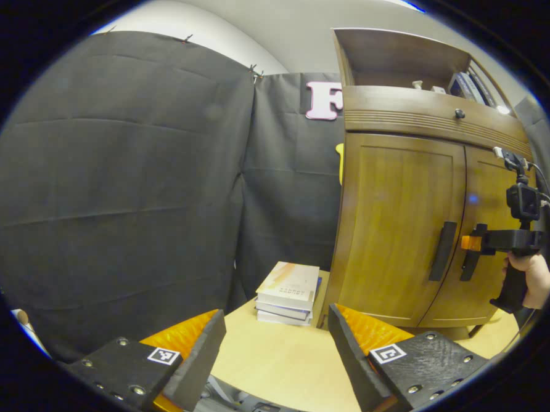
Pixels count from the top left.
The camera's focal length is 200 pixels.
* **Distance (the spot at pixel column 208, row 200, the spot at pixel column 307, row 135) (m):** 0.664
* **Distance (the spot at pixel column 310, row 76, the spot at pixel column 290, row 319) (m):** 1.477
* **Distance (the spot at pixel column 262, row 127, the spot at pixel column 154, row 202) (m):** 0.780
